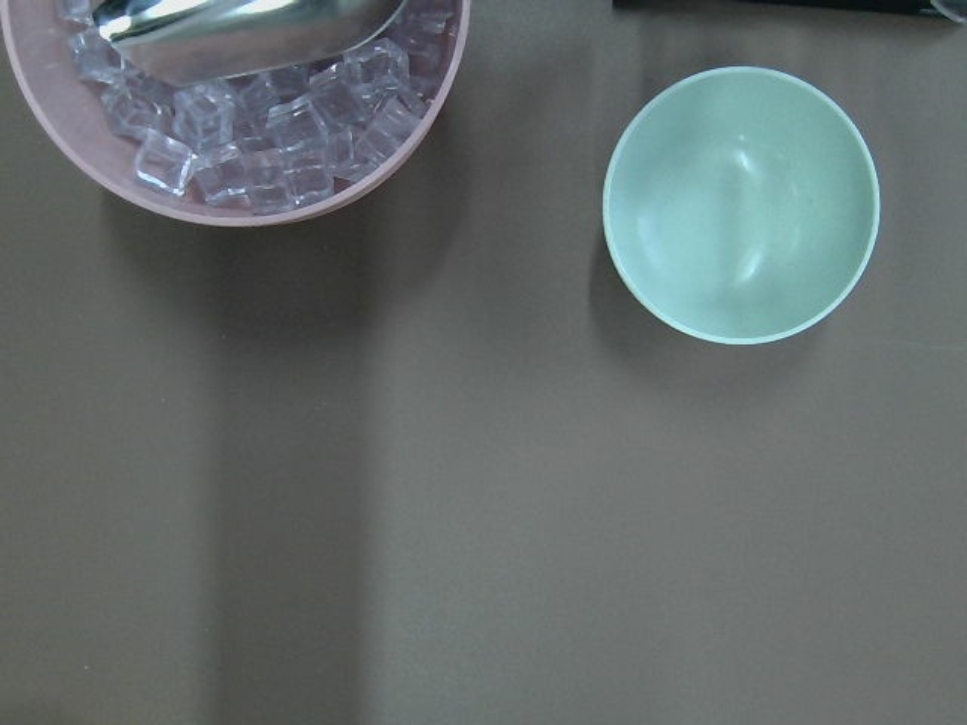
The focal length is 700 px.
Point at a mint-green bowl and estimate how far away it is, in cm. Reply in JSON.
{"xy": [744, 188], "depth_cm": 39.1}
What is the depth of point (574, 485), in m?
0.397
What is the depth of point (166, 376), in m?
0.393
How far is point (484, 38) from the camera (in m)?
0.394
